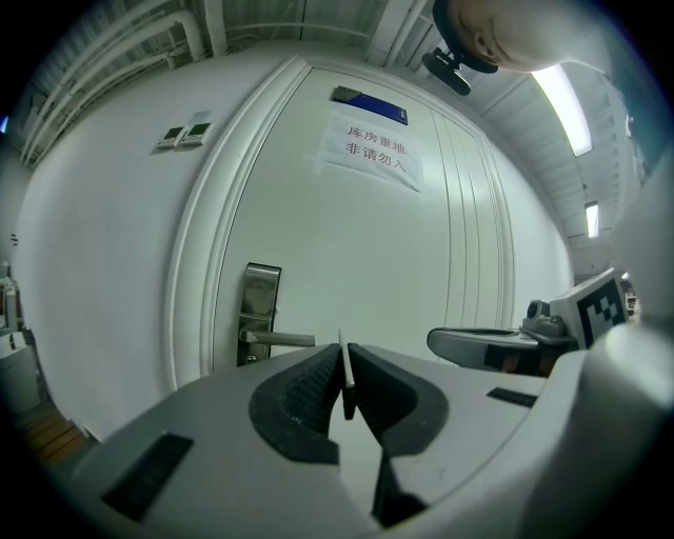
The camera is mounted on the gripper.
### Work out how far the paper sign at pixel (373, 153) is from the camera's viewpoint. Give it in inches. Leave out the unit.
15.5

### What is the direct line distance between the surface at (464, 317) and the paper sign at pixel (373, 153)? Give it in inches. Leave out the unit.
22.5

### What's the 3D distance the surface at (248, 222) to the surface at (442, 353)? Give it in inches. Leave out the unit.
15.6

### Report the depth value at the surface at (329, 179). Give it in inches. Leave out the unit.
14.1

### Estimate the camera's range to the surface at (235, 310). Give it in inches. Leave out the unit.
11.2

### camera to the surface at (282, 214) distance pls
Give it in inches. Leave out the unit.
12.9

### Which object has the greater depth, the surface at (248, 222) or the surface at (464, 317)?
surface at (464, 317)

